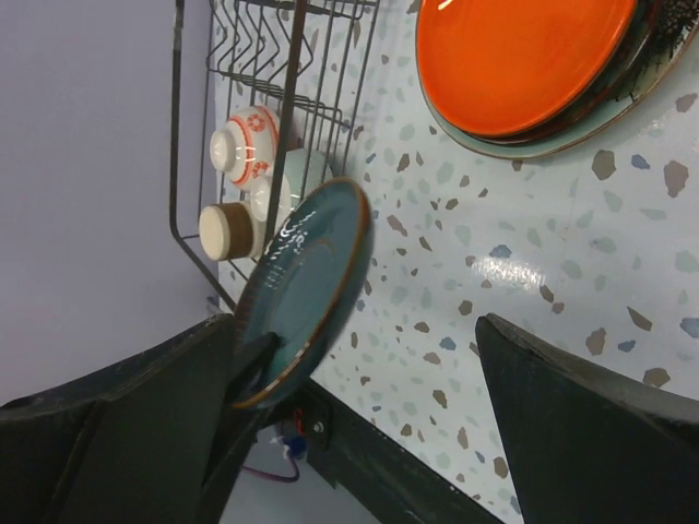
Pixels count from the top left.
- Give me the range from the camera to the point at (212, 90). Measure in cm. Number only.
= 69.5
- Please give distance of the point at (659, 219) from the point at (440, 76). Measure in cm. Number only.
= 17.2
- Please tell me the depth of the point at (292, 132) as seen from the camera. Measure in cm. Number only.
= 53.6
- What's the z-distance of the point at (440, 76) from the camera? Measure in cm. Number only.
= 30.9
